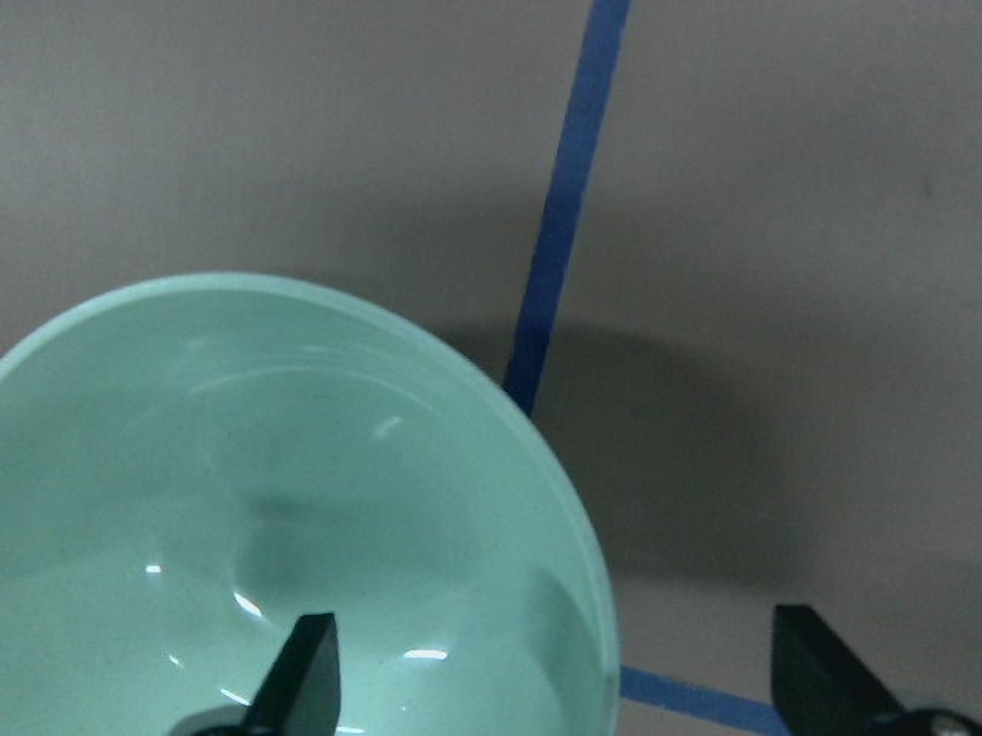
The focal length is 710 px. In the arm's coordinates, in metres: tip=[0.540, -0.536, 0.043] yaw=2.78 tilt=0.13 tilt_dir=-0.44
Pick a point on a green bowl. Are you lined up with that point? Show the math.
Green bowl: at (278, 460)
Where the gripper would land: (551, 619)
Gap right in the image ≈ -0.076 m
Gap up in the image ≈ 0.030 m
Image right, in the arm's axes = (cos(yaw), sin(yaw)) = (cos(2.78), sin(2.78)) = (-0.935, 0.354)
Image up, in the arm's axes = (-sin(yaw), cos(yaw)) = (-0.354, -0.935)
Move = gap right × image right + gap up × image up = -0.076 × (-0.935, 0.354) + 0.030 × (-0.354, -0.935) = (0.060, -0.055) m
Goal = tip + move = (0.540, -0.536) + (0.060, -0.055) = (0.600, -0.591) m
Distance to move = √(0.060² + (-0.055)²) = 0.081 m
Lined up (within 0.02 m)? 0.081 ≥ 0.02, so no
